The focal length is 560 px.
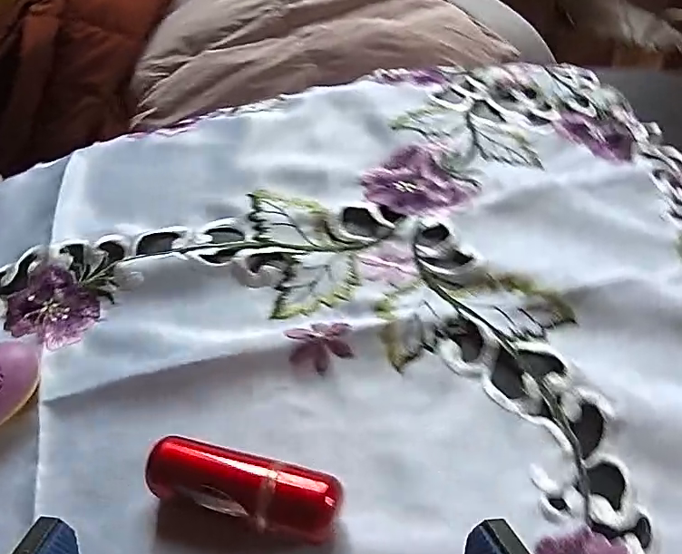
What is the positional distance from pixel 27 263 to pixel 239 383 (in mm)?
158

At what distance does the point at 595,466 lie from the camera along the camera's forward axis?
19.8 centimetres

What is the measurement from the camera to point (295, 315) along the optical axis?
25.5cm

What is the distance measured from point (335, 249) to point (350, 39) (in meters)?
0.27

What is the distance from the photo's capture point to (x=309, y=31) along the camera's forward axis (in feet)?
1.56

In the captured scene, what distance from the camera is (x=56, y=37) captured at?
491 mm

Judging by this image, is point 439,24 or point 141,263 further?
point 439,24

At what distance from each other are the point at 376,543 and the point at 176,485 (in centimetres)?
7.5

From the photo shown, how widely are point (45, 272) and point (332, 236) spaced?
0.516ft

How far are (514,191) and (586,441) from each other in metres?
0.15

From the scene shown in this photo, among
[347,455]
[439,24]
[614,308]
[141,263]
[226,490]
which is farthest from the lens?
[439,24]

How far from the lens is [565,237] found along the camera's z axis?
28.5 centimetres

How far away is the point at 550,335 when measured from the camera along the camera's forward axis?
24.3 cm

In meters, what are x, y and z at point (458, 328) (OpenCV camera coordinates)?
(0.052, 0.022, 0.245)

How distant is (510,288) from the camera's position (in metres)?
0.26

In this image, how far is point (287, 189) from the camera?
1.038 ft

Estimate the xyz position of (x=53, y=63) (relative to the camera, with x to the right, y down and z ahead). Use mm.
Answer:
(-284, -233, 494)

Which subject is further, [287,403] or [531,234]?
[531,234]

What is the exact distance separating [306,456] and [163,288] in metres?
0.12

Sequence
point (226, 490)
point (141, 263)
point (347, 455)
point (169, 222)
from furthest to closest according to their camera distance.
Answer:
point (169, 222) > point (141, 263) > point (347, 455) > point (226, 490)

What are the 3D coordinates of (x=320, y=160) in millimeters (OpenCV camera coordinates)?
(-11, -71, 333)

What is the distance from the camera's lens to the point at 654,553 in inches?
6.67
